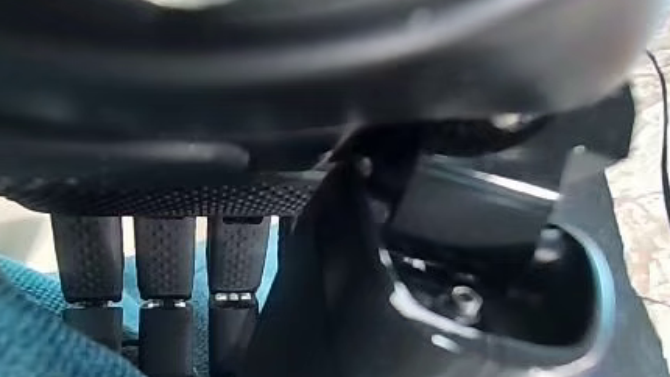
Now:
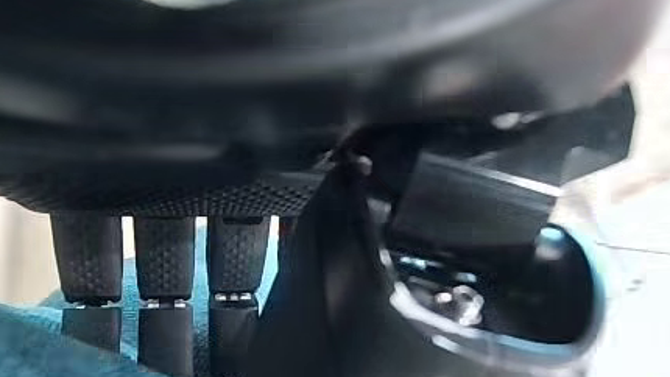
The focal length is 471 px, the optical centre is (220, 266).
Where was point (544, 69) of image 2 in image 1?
on the gripper
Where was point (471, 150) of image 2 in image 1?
on the gripper
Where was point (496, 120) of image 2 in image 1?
on the gripper
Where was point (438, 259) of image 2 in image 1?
on the gripper
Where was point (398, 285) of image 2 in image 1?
on the gripper
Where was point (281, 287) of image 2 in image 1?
on the gripper
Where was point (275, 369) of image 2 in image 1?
on the gripper
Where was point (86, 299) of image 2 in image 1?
on the gripper
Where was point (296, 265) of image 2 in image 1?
on the gripper
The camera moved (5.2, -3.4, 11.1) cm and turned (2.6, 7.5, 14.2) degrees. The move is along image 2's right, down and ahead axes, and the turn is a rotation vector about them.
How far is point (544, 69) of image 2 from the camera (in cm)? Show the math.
Same point in image 1: it moves with the camera, so can't triangulate
Depth ≈ 5.3 cm
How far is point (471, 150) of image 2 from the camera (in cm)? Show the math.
Same point in image 1: it moves with the camera, so can't triangulate
Depth ≈ 6.1 cm
